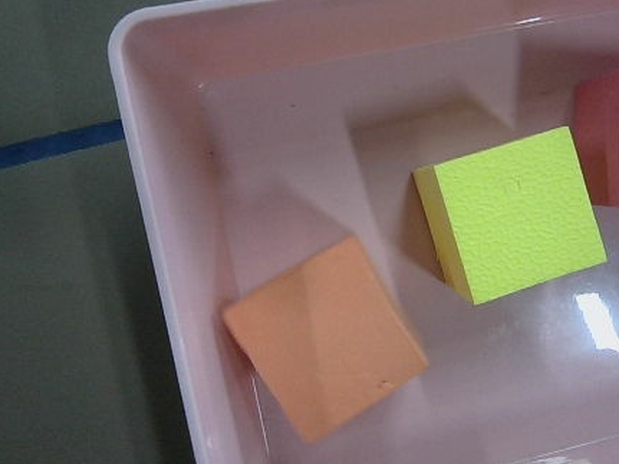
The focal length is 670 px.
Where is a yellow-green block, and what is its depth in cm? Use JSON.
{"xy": [509, 210], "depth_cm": 28.2}
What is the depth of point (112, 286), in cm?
32.0
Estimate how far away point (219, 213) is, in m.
0.321
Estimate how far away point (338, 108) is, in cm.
33.3
